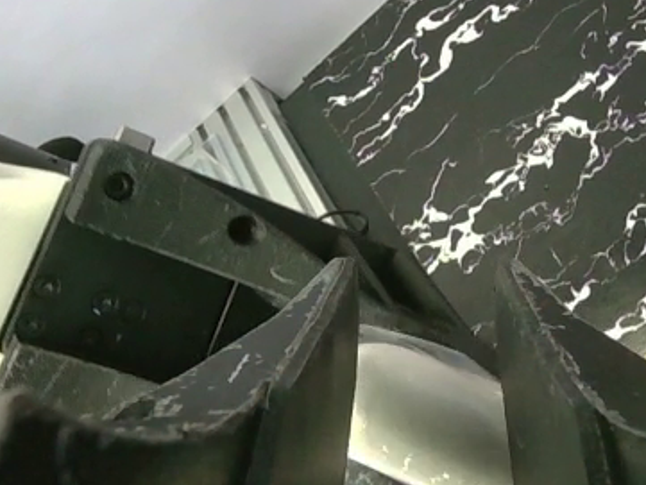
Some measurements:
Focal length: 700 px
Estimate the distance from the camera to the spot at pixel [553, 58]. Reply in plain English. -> The depth of the spot at pixel [553, 58] is 50.9 centimetres.
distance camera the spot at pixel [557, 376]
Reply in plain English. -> The picture puts the spot at pixel [557, 376] at a depth of 8.3 centimetres.
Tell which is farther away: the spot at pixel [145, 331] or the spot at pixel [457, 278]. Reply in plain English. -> In terms of distance to the camera, between the spot at pixel [145, 331] and the spot at pixel [457, 278] the larger belongs to the spot at pixel [457, 278].
